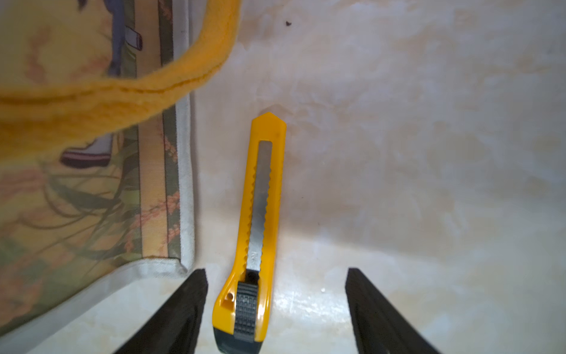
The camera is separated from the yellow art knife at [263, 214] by 13.3 centimetres.
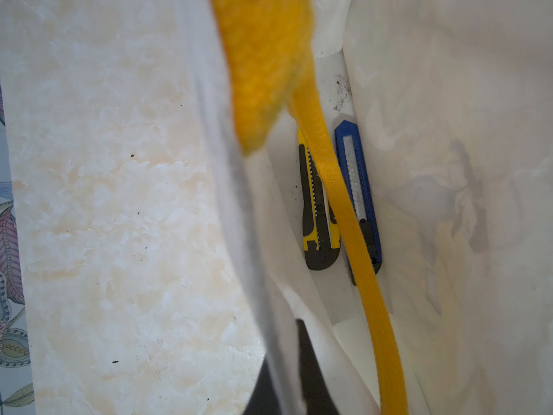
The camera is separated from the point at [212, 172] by 26.7 centimetres.
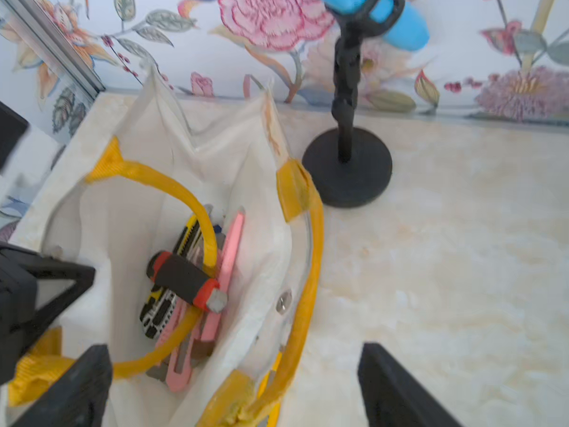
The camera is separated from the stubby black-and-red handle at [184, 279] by 33.1 centimetres.
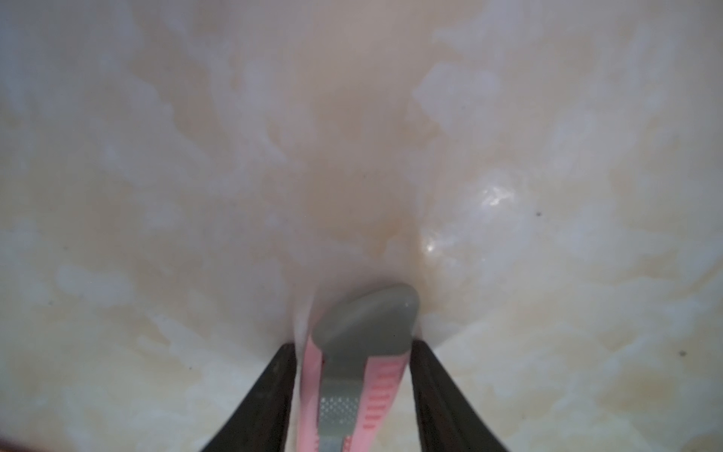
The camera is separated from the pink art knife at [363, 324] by 8.1 centimetres.
